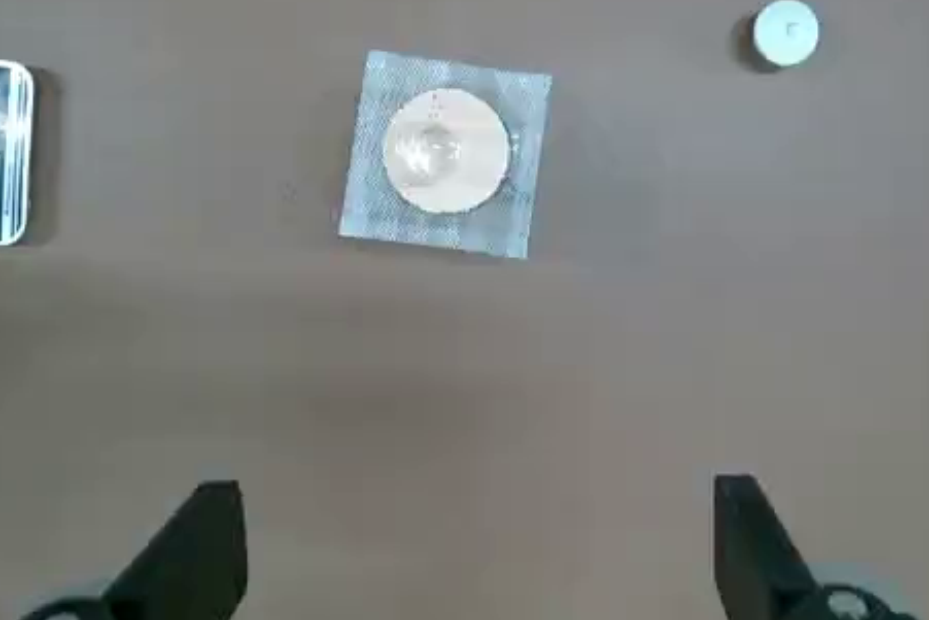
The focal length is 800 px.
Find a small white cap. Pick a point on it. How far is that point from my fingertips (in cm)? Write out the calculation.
Where the fingertips would meet: pixel (486, 482), depth ≈ 15.6 cm
Small white cap: pixel (785, 29), depth ≈ 63.4 cm
Ahead = object depth - fingertip depth = 63.4 - 15.6 = 47.8 cm
Right of the fingertips ≈ 21.2 cm
Down from the fingertips ≈ -19.3 cm
Total distance = √(ahead² + right² + down²) = √(47.8² + 21.2² + (-19.3)²) = 55.7 cm
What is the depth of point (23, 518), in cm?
66.2
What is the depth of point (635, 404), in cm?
66.8
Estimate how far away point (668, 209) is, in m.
0.666
